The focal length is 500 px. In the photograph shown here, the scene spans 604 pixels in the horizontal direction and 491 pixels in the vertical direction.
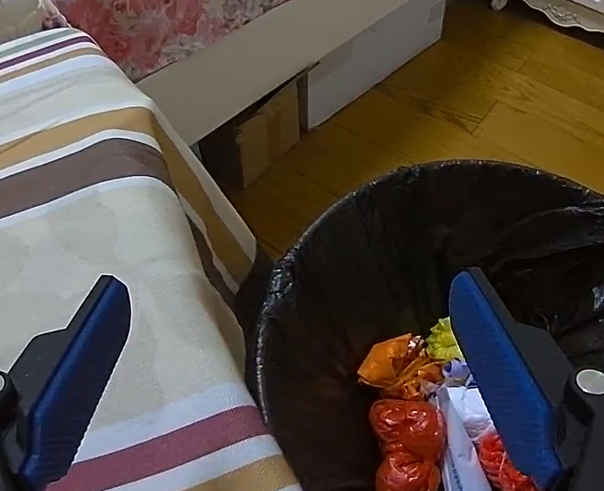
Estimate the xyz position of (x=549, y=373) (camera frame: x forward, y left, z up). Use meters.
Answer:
(0.082, -0.045, -0.025)

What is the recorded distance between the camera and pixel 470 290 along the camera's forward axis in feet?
0.359

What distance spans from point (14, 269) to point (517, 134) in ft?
4.016

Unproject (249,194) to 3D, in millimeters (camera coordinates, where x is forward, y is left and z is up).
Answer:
(1050, 111, 108)

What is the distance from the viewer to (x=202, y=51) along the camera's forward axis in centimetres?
69.5

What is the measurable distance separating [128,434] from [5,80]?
0.256 meters

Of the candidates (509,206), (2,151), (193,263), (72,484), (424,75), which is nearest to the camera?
(72,484)

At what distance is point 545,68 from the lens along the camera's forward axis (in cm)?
134.5

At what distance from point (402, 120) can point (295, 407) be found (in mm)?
1067

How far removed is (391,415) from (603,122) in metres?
1.277

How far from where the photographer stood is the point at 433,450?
279 millimetres

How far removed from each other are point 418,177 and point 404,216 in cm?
2.8

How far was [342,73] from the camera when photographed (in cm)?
112.7

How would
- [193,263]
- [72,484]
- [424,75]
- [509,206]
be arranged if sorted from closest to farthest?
[72,484] < [193,263] < [509,206] < [424,75]

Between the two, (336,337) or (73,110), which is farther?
(336,337)

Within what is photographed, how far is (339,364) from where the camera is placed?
0.987 ft

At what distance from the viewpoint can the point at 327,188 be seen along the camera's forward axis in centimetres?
106.6

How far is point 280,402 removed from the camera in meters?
0.234

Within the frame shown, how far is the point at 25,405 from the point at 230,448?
0.297 feet

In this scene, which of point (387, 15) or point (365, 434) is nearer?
point (365, 434)

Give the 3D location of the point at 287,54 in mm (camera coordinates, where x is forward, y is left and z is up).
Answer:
(862, 25, 347)

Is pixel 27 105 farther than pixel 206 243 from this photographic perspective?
No

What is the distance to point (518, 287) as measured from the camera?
0.361 metres
